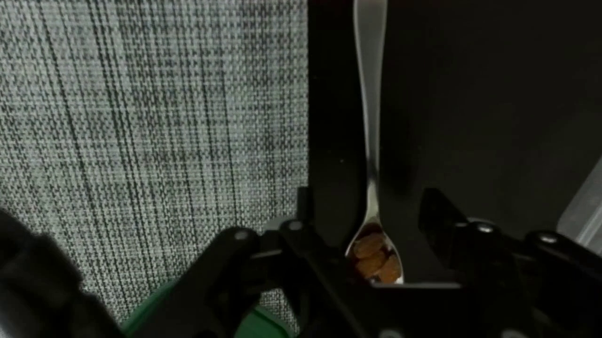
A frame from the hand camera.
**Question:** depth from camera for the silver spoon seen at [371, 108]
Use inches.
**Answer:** 6 inches

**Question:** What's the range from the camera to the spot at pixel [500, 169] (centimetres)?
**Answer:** 18 centimetres

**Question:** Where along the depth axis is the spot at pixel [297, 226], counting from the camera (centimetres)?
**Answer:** 12 centimetres

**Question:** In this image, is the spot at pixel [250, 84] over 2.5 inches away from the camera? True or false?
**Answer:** true

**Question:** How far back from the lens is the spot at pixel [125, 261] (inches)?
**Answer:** 7 inches

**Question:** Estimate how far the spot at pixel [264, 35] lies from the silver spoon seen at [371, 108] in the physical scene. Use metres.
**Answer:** 0.06 metres

